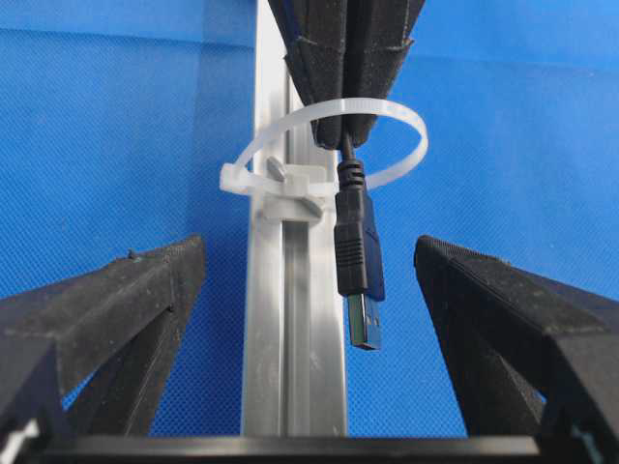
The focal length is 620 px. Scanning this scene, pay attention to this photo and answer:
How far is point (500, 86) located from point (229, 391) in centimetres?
16.3

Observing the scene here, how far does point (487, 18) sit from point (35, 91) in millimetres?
190

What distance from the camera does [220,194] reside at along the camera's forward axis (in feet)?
0.709

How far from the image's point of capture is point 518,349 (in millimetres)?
92

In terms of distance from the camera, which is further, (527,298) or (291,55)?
(291,55)

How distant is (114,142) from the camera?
0.223 m

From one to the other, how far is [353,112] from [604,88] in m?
0.163

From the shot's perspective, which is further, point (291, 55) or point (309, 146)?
point (309, 146)

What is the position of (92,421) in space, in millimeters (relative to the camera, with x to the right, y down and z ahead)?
(-36, 34, 107)

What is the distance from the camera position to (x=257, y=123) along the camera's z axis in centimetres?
21.0

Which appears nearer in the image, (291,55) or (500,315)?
(500,315)

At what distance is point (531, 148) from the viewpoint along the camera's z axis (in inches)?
9.40

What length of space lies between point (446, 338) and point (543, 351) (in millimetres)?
49

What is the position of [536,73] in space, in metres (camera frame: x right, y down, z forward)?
(0.099, -0.065, 0.257)

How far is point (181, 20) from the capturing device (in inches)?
9.95

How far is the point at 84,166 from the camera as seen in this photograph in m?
0.217

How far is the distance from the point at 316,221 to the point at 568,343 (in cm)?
10.6

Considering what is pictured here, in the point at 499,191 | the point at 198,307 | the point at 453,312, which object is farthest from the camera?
the point at 499,191

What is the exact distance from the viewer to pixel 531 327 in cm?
8.8

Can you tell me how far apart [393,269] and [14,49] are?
16.8 centimetres

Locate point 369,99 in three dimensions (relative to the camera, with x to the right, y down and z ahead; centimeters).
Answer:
(1.7, -3.1, 14.7)

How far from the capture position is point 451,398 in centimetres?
19.1

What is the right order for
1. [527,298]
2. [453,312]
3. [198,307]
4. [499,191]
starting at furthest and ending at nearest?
[499,191], [198,307], [453,312], [527,298]
